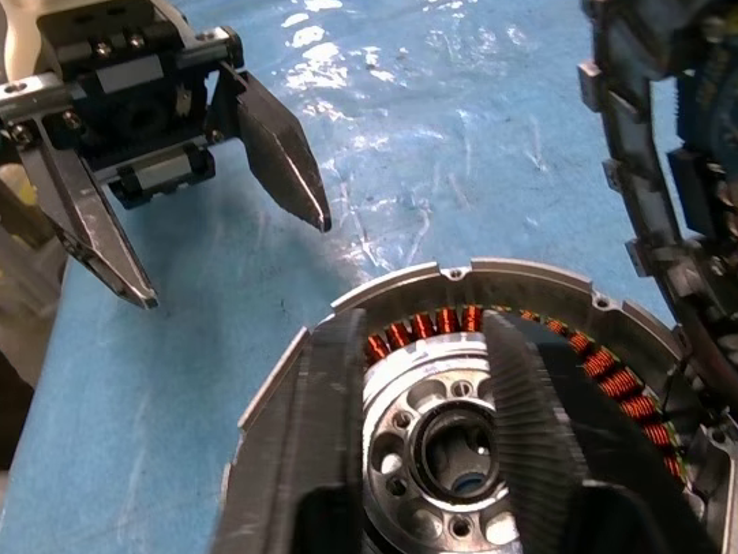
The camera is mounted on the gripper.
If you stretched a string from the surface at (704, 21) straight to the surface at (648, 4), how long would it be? Around 0.3 in
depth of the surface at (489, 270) Around 5.1 in
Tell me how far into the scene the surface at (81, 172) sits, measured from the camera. Around 6.1 in
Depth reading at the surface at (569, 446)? Around 2.5 in
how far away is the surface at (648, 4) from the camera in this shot Around 2.9 in
